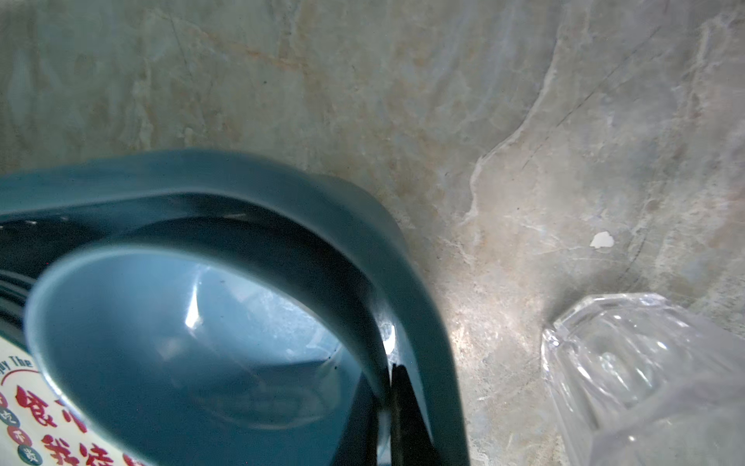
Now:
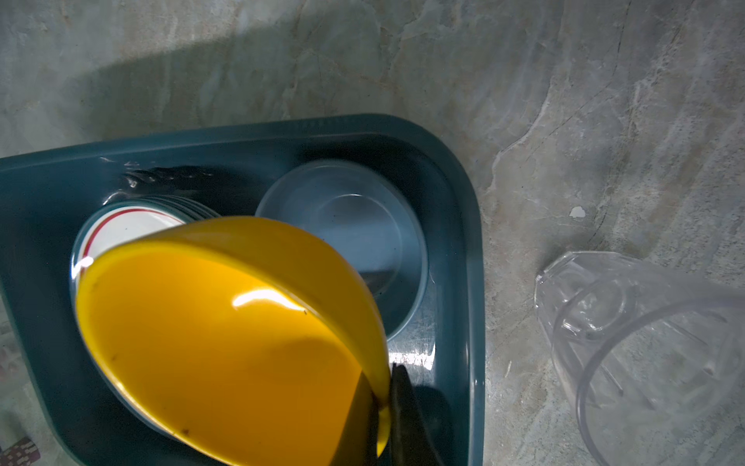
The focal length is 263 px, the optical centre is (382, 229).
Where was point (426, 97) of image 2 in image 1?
[356, 78]
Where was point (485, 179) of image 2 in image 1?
[461, 201]
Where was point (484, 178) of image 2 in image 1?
[460, 199]
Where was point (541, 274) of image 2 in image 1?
[551, 328]
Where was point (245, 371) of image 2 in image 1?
out of view
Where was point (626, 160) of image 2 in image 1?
[679, 156]
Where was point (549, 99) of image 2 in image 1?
[555, 66]
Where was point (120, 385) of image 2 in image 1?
out of view
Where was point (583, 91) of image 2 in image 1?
[612, 45]
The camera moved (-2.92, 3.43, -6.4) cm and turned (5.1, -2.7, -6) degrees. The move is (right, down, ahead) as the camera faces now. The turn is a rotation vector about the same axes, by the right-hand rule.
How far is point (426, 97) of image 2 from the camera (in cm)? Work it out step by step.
In image 1: (356, 78)
Lens distortion: small, but non-square pixels can throw off triangulation
Depth ≈ 17.6 cm
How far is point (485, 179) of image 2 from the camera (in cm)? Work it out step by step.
In image 1: (461, 201)
Lens distortion: small
Corrected for the turn = (461, 201) rotated by (-5.1, 2.7, 6) degrees = (476, 233)
Shift in y = 233 - 179 = 54 px
Pixels from centre = 233 - 229 = 4 px
Depth = (focal length * move down - pixels from centre * move ahead) / shift = (263 * 3.43 - 4 * (-6.4)) / 54 = (902.09 - (-25.6)) / 54 = 927.69 / 54 = 17.2 cm
